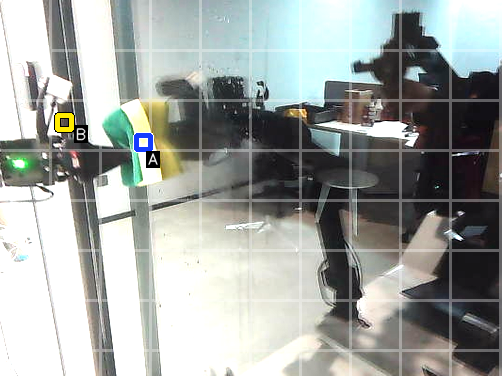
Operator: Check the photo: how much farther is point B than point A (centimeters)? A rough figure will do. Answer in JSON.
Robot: {"value_cm": 11}
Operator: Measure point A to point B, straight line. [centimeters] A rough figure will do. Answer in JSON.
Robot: {"value_cm": 19}
